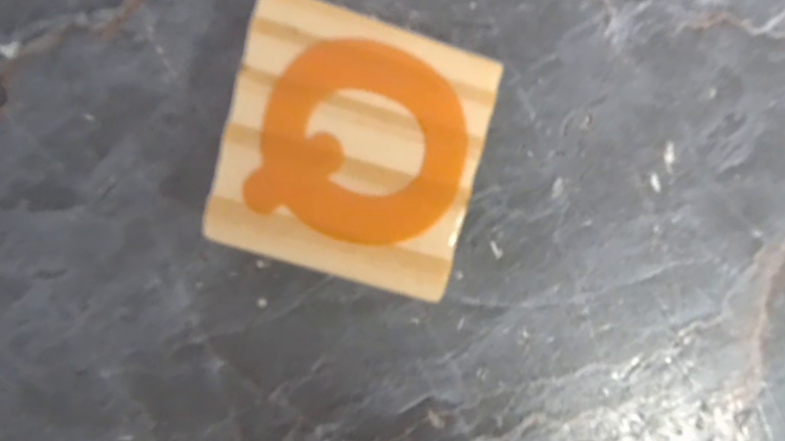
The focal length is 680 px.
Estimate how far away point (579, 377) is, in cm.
10.3
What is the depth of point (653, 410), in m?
0.105
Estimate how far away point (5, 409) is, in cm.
9.1
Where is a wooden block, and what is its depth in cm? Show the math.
Location: (361, 105)
Endpoints: (231, 110), (473, 175)
Apparent size = sqrt((473 - 231)**2 + (175 - 110)**2) = 251 px
True size ~ 2.9 cm
Depth = focal length * true size / apparent size = 680 * 2.9 / 251 = 7.9 cm
